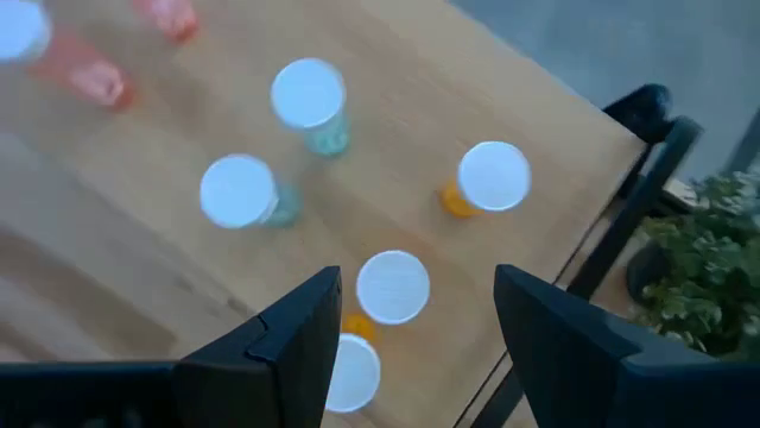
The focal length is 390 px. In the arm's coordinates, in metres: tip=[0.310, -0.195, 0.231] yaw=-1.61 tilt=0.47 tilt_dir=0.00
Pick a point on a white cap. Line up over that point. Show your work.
White cap: pixel (392, 281)
Going straight down, the gripper lands at: (418, 275)
Offset right in the image ≈ -0.009 m
Offset up in the image ≈ -0.001 m
Image right, in the arm's axes = (cos(yaw), sin(yaw)) = (cos(-1.61), sin(-1.61)) = (-0.039, -0.999)
Image up, in the arm's axes = (-sin(yaw), cos(yaw)) = (0.999, -0.039)
Move = offset right * image right + offset up * image up = -0.009 * (-0.039, -0.999) + (-0.001) * (0.999, -0.039) = (-0.001, 0.009) m
Goal = tip + move = (0.310, -0.195) + (-0.001, 0.009) = (0.309, -0.186) m
Distance to move = sqrt((-0.001)^2 + 0.009^2) = 0.009 m
Lined up to begin with (within 0.02 m)? 0.009 < 0.02, so yes
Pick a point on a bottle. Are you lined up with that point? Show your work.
Bottle: pixel (59, 58)
Going straight down, the gripper lands at: (418, 275)
Offset right in the image ≈ -0.157 m
Offset up in the image ≈ 0.094 m
Image right, in the arm's axes = (cos(yaw), sin(yaw)) = (cos(-1.61), sin(-1.61)) = (-0.039, -0.999)
Image up, in the arm's axes = (-sin(yaw), cos(yaw)) = (0.999, -0.039)
Move = offset right * image right + offset up * image up = -0.157 * (-0.039, -0.999) + 0.094 * (0.999, -0.039) = (0.100, 0.153) m
Goal = tip + move = (0.310, -0.195) + (0.100, 0.153) = (0.410, -0.042) m
Distance to move = sqrt(0.100^2 + 0.153^2) = 0.183 m
Lined up (within 0.02 m)? 0.183 >= 0.02, so no
